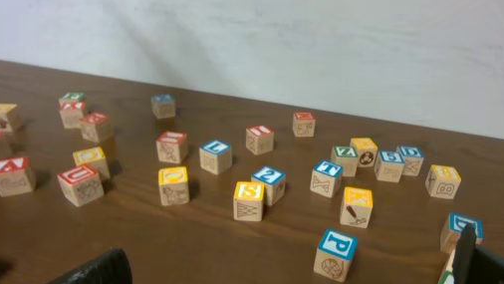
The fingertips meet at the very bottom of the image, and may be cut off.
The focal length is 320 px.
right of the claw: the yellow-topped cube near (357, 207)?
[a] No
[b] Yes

[b] Yes

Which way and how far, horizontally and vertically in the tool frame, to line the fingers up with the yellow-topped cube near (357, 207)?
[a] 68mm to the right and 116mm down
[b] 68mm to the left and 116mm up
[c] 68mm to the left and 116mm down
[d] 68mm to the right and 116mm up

[a] 68mm to the right and 116mm down

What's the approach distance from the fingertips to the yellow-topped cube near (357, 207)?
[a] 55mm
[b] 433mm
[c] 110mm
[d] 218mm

[d] 218mm

